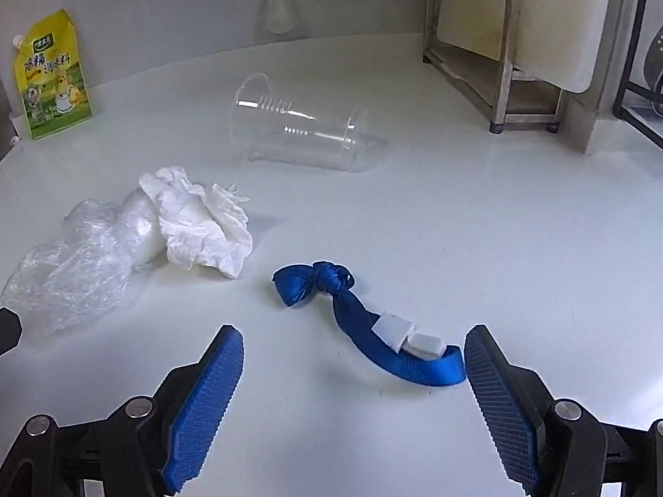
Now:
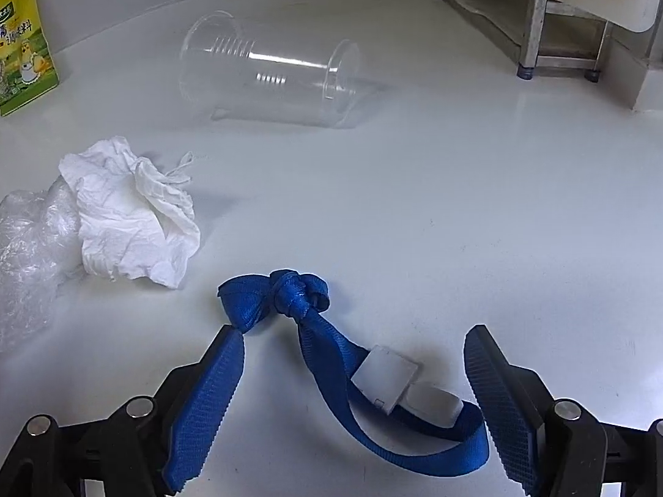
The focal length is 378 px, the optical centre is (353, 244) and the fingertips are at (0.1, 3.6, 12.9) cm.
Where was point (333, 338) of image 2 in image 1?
[359, 302]
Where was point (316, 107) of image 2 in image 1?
[334, 155]
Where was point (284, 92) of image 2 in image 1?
[307, 141]
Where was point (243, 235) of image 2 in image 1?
[285, 243]
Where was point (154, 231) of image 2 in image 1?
[219, 236]
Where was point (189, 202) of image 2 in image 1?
[245, 217]
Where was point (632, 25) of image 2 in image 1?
[574, 88]
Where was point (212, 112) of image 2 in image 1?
[249, 154]
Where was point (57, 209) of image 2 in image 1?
[137, 214]
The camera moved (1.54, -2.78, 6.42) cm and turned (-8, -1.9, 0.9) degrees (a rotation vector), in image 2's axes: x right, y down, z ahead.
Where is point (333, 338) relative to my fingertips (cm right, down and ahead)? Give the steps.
Match in image 1: (359, 302)
Lens distortion: small
With the camera's turn undone = (359, 302) rotated by (8, 1.9, -0.9) degrees = (372, 249)
Parallax in y = 249 − 338 = -89 px
Pixels from centre = 249 − 244 = 5 px
Depth = (focal length × move down − pixels from centre × move ahead) / parallax = (378 × (-2.78) − 5 × 6.42) / (-89) = (-1050.84 − 32.1) / (-89) = -1082.94 / (-89) = 12.2 cm
Right of the camera = (x − centre x) × depth / focal length = (333 − 353) × 12.2 / 378 = -0.6 cm
Down from the camera = (y − centre y) × depth / focal length = (338 − 244) × 12.2 / 378 = 3.0 cm
Offset = (right, down, depth) − fingertips = (-0.6, 3.0, 12.2) − (0.1, 3.6, 12.9) = (-0.7, -0.6, -0.7) cm
Between the fingers? yes
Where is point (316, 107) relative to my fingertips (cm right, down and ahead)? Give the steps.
Match in image 1: (334, 155)
Lens distortion: too large to triangulate
Depth ≈ 20.0 cm
Right of the camera ≈ -2.1 cm
Down from the camera ≈ -7.7 cm
Offset = (right, down, depth) − fingertips = (-2.1, -7.7, 20.0) − (0.1, 3.6, 12.9) = (-2.2, -11.3, 7.1) cm
Between the fingers? no
